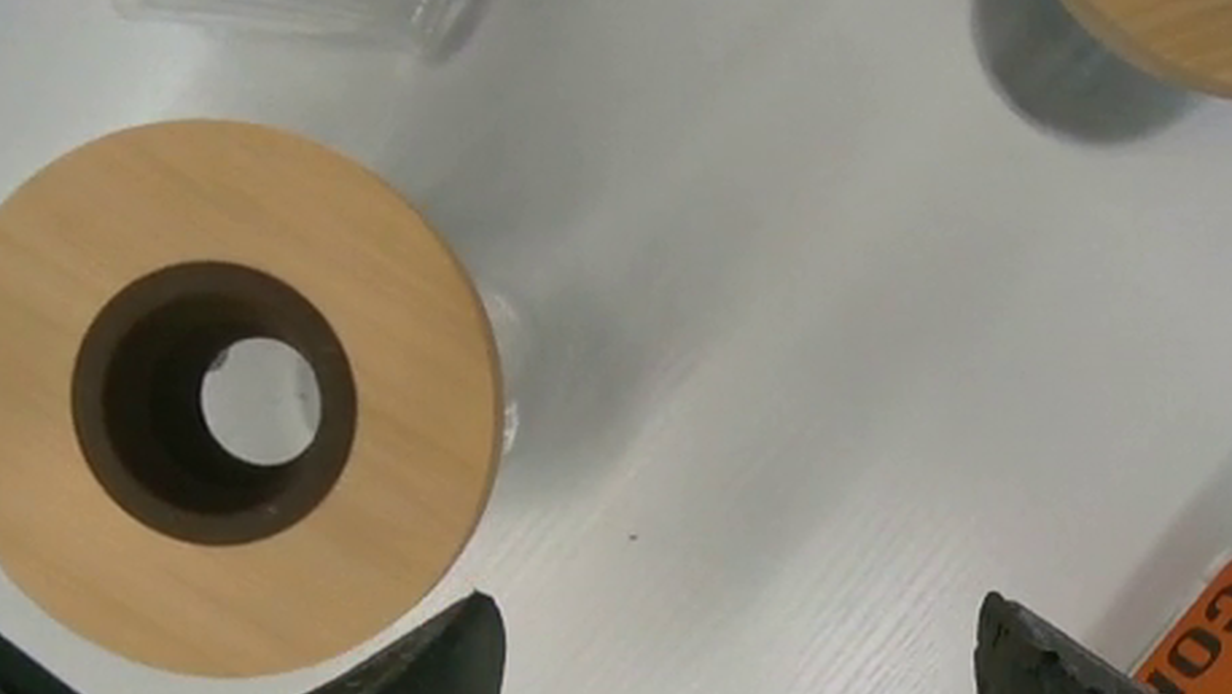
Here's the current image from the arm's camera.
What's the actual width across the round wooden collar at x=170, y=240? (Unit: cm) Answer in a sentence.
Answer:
A gripper closing on the round wooden collar at x=170, y=240 needs an opening of about 12 cm.
